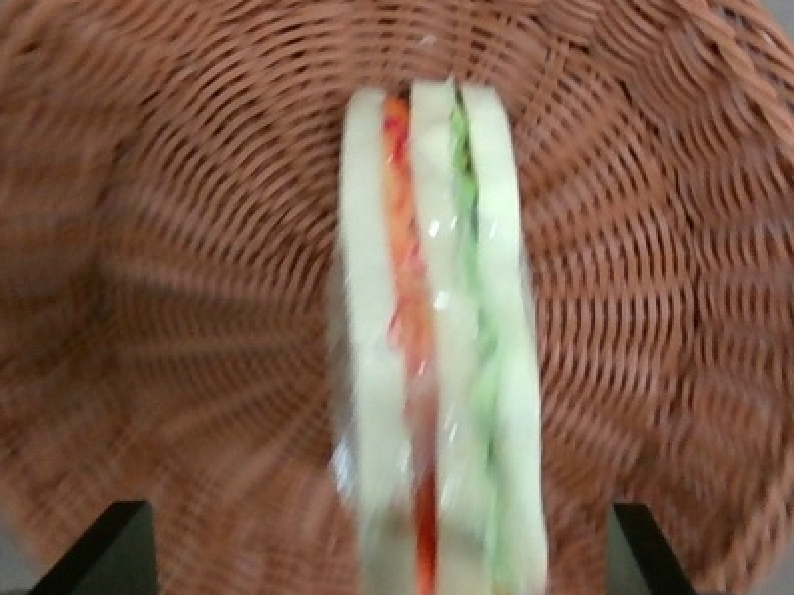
In the plane at right angles to the fingers, the tool must move to align with the sandwich located at column 435, row 360 by 0.010 meters right and 0.024 meters up.
To aim the arm at the basket located at column 82, row 240, jog it 0.120 meters left and 0.042 meters up.
Ignoring sideways offset, the basket located at column 82, row 240 is ahead of the fingertips along the gripper's axis by 0.129 meters.
